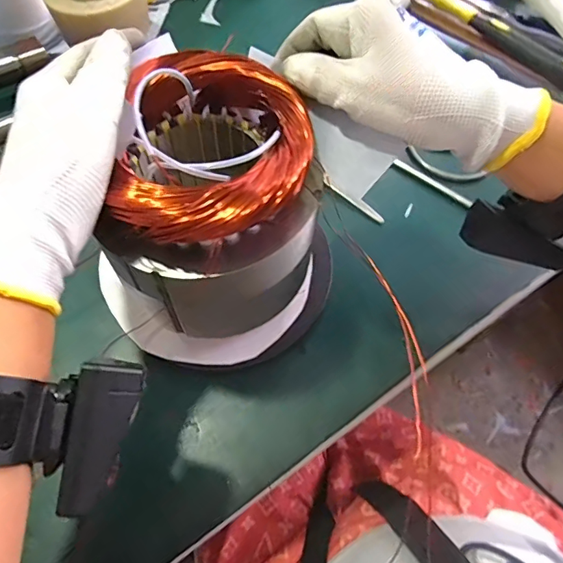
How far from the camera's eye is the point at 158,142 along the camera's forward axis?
0.32 meters

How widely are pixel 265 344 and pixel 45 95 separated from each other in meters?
0.24

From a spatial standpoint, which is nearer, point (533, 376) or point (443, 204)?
point (443, 204)

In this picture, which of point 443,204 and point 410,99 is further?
point 443,204

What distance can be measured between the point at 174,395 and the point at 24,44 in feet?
1.52

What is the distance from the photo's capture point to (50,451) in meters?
0.22

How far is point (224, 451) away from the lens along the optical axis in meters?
0.37

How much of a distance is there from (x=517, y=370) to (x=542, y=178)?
3.409ft

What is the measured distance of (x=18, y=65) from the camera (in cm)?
48.8

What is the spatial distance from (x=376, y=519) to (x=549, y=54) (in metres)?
0.52

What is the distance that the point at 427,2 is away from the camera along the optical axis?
0.59 m

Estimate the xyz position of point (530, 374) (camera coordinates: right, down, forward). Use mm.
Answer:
(594, 218, 1187)

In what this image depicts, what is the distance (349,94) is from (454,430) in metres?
1.04

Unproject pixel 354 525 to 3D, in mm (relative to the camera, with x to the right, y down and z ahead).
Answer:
(63, 210, 433)

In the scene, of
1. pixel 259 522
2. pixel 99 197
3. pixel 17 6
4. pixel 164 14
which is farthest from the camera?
pixel 164 14

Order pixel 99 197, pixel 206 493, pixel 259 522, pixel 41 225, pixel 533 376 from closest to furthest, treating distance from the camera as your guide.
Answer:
pixel 41 225 < pixel 99 197 < pixel 206 493 < pixel 259 522 < pixel 533 376

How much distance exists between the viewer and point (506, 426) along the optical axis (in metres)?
1.15

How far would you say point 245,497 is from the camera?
14.11 inches

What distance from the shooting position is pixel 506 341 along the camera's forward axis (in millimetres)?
1206

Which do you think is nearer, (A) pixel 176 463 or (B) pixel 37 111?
(B) pixel 37 111

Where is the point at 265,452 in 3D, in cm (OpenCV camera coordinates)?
(-1.3, 13.0, 37.3)

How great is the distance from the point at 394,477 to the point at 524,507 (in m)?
0.12

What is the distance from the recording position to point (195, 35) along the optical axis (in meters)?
0.59
